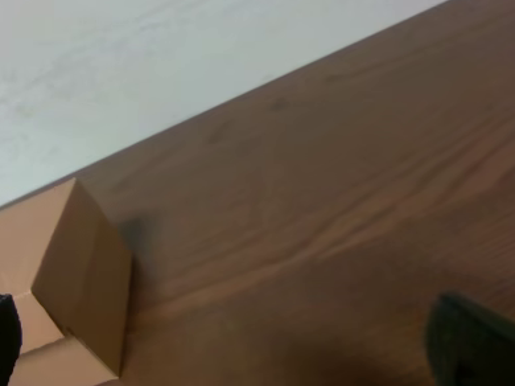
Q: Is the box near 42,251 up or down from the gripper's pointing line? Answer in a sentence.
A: In the gripper's own frame, pointing straight at the box near 42,251 requires the gripper to move down.
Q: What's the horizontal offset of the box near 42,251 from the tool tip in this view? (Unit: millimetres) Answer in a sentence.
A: The side offset from the fingertips to the box near 42,251 works out to 119 mm left.
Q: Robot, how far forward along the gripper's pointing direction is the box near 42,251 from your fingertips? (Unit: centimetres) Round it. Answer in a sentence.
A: Along the gripper's pointing direction, the box near 42,251 lies ahead of the fingertips by 16 cm.
